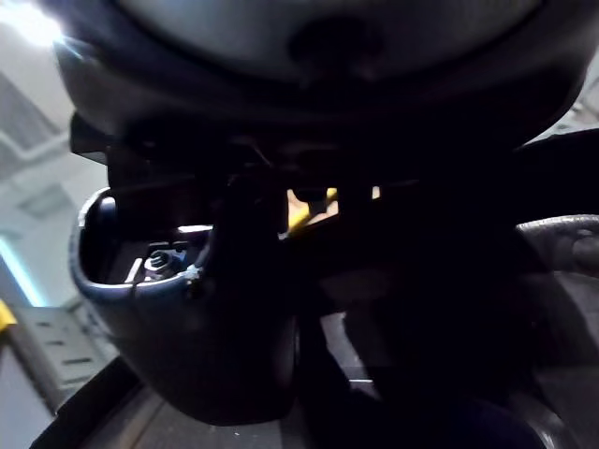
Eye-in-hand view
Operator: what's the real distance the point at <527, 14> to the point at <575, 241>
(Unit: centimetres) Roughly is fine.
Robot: 10 cm
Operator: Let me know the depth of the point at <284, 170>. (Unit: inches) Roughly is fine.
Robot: 3 in
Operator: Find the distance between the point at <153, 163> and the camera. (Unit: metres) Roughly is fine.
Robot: 0.06 m
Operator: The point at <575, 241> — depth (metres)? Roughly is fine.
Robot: 0.11 m
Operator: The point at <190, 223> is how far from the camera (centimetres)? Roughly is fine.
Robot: 7 cm
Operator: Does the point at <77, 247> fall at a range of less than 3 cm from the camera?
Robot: nope
